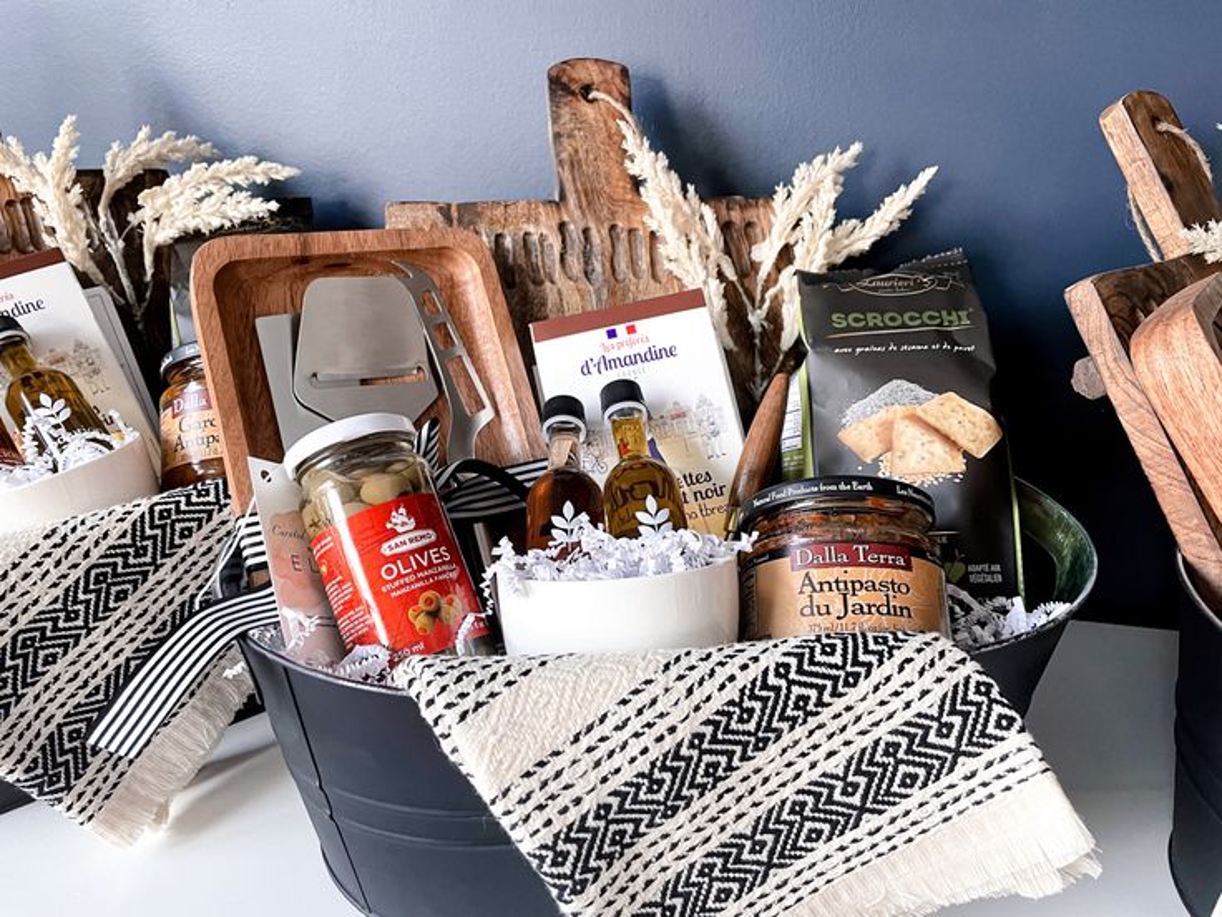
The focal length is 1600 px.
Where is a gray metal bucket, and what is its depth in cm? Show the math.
Location: (449, 823)
Edge pixels: (316, 823), (1086, 590)
Size in pixels = sqrt((1086 - 316)^2 + (823 - 590)^2) = 804 px
Physical size ≈ 33.5 cm
Distance from the camera = focal length * physical size / size in pixels = 1600 * 33.5 / 804 = 66.7 cm
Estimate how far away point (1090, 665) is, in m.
0.863
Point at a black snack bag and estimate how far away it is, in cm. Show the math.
Location: (909, 404)
Edge pixels: (845, 271), (1002, 593)
Size in pixels = sqrt((1002 - 845)^2 + (593 - 271)^2) = 358 px
Physical size ≈ 17.6 cm
Distance from the camera = focal length * physical size / size in pixels = 1600 * 17.6 / 358 = 78.7 cm
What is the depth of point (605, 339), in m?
0.835
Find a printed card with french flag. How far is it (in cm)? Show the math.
Location: (664, 384)
Edge pixels: (581, 313), (733, 475)
Size in pixels = sqrt((733 - 581)^2 + (475 - 313)^2) = 222 px
Physical size ≈ 11.6 cm
Distance from the camera = focal length * physical size / size in pixels = 1600 * 11.6 / 222 = 83.6 cm
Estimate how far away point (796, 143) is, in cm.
88.1
